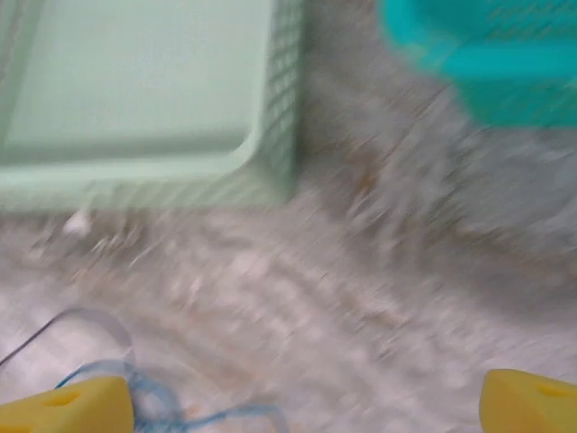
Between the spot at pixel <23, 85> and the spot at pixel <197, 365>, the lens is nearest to the spot at pixel <197, 365>.
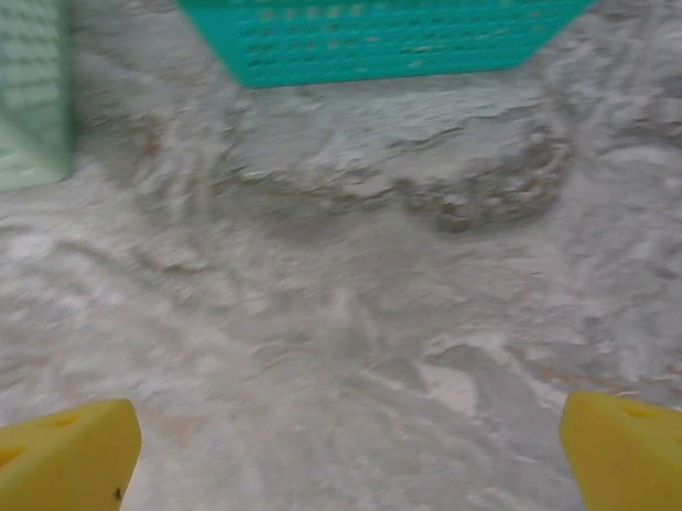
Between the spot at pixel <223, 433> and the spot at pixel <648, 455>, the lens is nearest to the spot at pixel <648, 455>.
